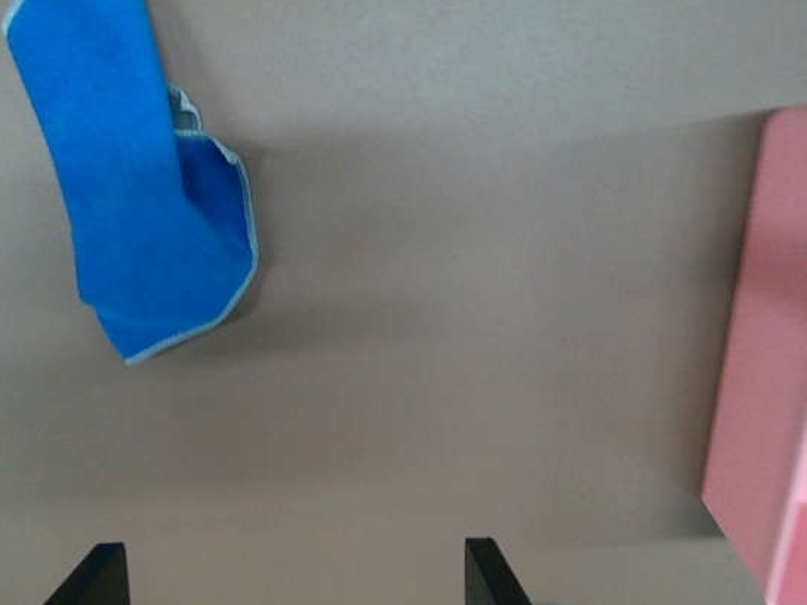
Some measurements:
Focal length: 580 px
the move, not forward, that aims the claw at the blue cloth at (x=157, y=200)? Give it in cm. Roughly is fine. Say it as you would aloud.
left by ten centimetres and up by twelve centimetres

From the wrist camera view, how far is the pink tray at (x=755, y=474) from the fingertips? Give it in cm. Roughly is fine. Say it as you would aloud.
thirty-six centimetres

